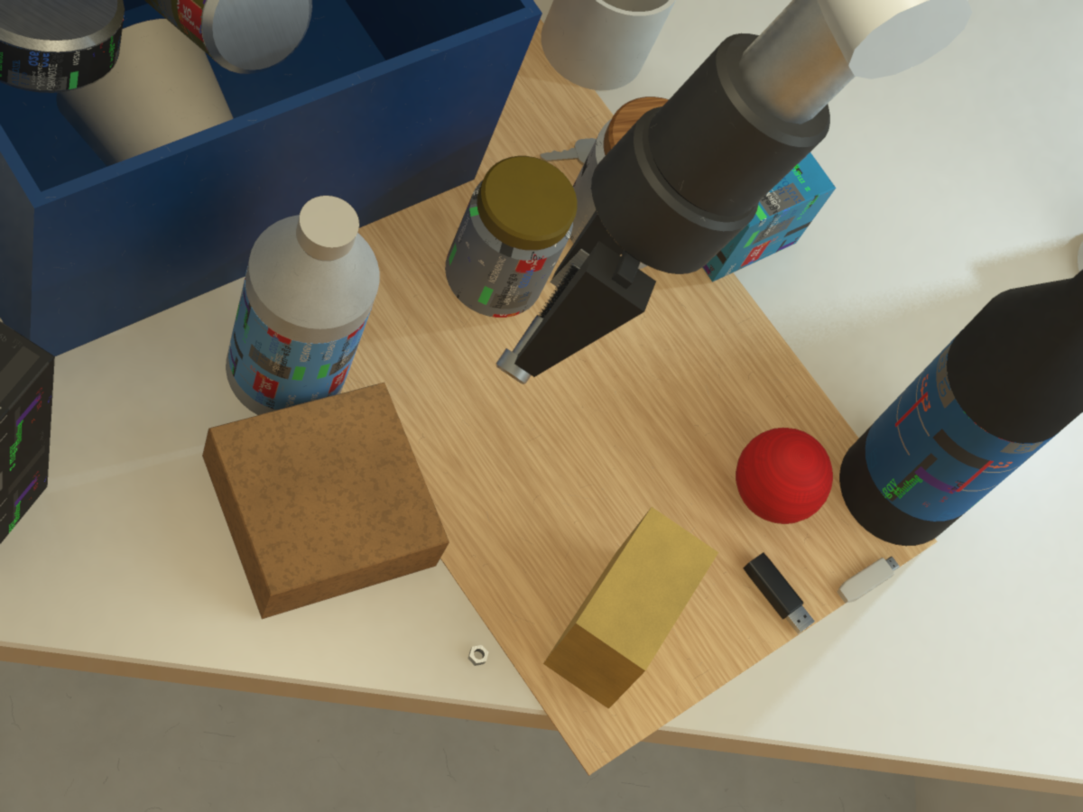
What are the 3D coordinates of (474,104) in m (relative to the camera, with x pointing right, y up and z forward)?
(-0.039, 0.173, 1.082)

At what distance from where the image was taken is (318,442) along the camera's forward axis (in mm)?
1031

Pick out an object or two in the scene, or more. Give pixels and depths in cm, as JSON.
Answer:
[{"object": "jar", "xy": [511, 236], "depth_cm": 105.7}, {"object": "USB stick", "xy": [778, 592], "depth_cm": 109.4}]

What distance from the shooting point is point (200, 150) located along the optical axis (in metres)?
0.945

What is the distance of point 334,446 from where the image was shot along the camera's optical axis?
1032mm

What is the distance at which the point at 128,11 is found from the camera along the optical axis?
3.818ft

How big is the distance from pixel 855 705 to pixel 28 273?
1.701 feet

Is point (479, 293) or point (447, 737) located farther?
point (447, 737)

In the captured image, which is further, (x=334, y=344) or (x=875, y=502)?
(x=875, y=502)

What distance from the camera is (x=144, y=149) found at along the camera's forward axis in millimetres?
1042

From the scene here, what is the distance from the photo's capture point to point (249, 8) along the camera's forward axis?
3.281 feet

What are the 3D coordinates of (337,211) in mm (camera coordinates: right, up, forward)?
(-103, 98, 948)

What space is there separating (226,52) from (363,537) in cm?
26.9

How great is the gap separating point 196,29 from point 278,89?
6.55 inches

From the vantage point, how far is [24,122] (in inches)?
43.76

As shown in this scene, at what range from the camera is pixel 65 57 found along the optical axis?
0.986m

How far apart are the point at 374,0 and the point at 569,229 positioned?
213 millimetres
